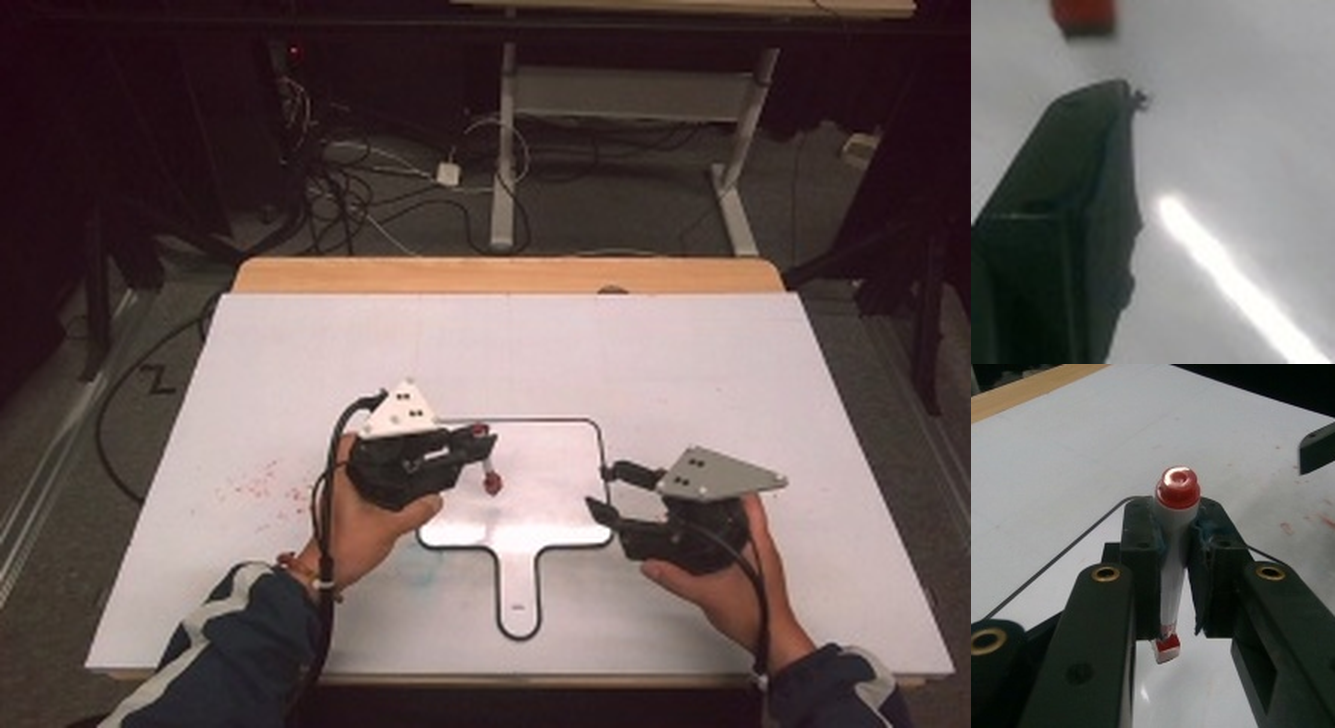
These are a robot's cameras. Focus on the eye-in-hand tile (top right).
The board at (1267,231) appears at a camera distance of 7.9 inches.
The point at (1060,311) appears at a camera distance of 3.1 inches.
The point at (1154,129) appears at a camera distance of 8.8 inches.
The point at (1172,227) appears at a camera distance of 8.0 inches.
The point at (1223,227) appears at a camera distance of 8.0 inches.
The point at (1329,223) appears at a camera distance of 8.0 inches.
